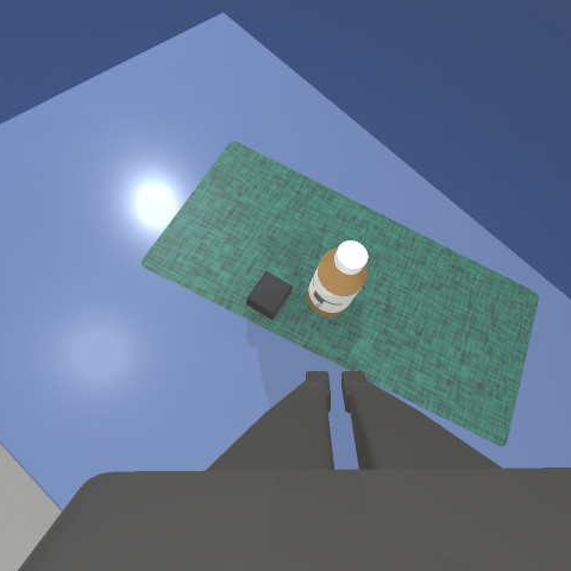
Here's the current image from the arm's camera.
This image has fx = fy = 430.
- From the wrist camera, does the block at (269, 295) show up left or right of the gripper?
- Left, that's it.
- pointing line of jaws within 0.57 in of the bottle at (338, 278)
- no
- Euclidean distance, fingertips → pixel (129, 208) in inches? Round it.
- 17 in, roughly.
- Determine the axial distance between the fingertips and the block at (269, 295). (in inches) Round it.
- Still 12 in.
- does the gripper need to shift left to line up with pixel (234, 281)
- yes
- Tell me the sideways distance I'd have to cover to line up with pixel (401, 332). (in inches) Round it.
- Just about 4 in right.
